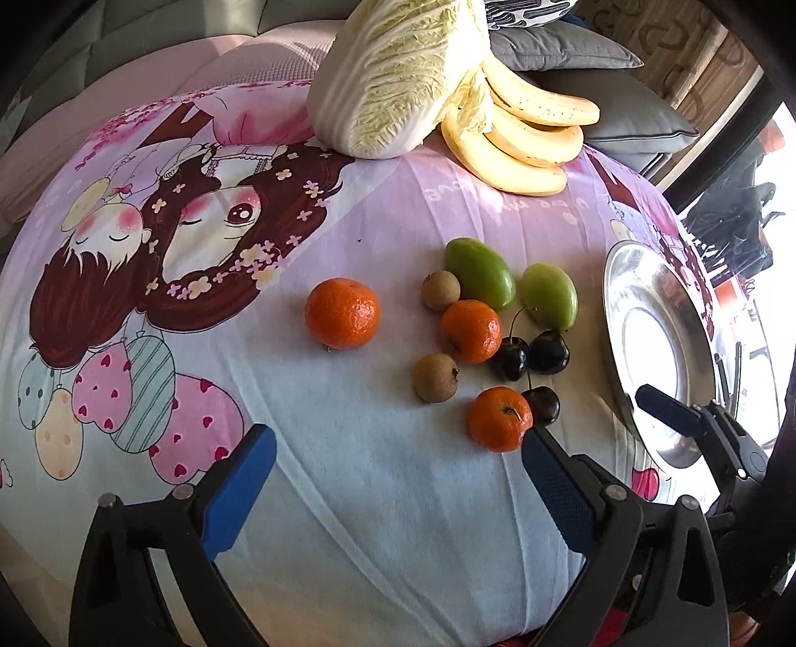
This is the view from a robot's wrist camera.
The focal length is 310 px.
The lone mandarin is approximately 3.9 cm in width.
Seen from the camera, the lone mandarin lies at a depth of 14.7 cm.
